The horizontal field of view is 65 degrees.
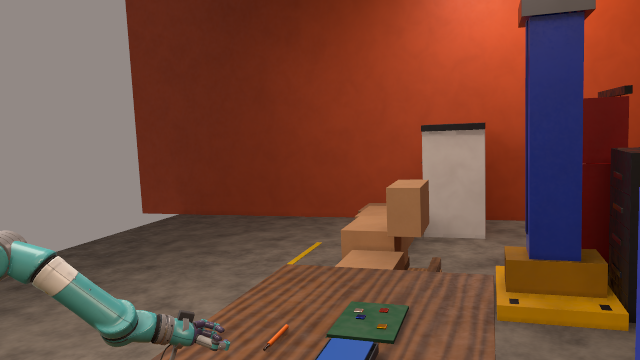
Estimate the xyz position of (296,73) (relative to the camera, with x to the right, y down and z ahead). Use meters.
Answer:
(-0.377, -1.710, 8.009)

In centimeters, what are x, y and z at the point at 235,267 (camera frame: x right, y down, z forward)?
(-91.0, 94.2, 537.0)

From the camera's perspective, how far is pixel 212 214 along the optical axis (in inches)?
346.88

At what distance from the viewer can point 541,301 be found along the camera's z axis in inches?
144.52

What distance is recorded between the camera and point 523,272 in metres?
3.843

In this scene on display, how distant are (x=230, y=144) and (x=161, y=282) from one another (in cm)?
394.3

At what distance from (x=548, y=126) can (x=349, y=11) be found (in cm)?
465.0

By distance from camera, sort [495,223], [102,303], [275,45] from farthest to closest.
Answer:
[275,45] > [495,223] > [102,303]

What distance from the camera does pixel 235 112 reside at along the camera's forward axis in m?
8.437

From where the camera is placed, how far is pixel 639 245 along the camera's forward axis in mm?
992

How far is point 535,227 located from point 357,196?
4236 mm

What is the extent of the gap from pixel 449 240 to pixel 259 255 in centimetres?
233.8

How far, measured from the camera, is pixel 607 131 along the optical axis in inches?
163.86

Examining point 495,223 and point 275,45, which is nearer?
point 495,223

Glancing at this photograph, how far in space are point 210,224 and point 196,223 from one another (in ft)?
0.955

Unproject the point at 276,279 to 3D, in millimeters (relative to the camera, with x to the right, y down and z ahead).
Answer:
(-179, 410, 2056)

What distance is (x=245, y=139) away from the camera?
27.674 feet

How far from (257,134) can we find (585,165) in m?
5.333

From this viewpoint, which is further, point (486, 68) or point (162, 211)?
point (162, 211)

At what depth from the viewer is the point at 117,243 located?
681.2 cm

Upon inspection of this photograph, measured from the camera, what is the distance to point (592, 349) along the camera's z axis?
123.71 inches

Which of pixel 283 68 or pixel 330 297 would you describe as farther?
pixel 283 68

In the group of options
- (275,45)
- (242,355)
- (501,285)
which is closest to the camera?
(242,355)
